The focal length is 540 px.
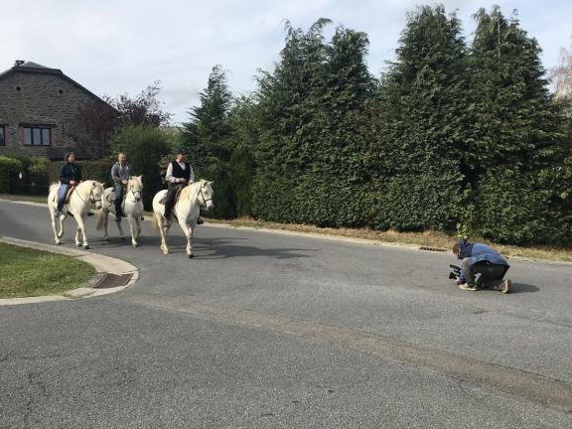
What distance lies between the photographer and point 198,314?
23.9 feet

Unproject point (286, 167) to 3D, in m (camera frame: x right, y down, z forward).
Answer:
(0.03, -1.83, 20.89)

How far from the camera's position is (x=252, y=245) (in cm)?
1451

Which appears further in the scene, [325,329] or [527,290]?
[527,290]

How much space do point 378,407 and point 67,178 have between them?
1190 centimetres

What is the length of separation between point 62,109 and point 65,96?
1.11 meters

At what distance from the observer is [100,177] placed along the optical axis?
95.9 ft

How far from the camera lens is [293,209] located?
68.0ft

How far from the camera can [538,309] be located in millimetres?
7762

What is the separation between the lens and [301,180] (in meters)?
20.6

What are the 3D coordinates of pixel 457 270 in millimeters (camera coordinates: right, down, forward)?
(3135, 1027, 9719)

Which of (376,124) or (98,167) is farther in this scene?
(98,167)

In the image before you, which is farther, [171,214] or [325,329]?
[171,214]

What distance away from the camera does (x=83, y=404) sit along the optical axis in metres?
4.34

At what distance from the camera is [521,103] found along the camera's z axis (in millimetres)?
15745

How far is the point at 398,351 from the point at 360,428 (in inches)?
75.7

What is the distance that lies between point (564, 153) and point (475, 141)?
2.67 metres

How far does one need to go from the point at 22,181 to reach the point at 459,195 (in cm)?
2862

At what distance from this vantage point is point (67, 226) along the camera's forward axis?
59.0 ft

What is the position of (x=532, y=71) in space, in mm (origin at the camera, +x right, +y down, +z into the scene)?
(7452, -4303, 15946)

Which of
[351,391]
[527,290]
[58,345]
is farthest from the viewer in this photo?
[527,290]

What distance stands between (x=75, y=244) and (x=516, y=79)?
43.6 feet

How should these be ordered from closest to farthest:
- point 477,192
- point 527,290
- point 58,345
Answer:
1. point 58,345
2. point 527,290
3. point 477,192
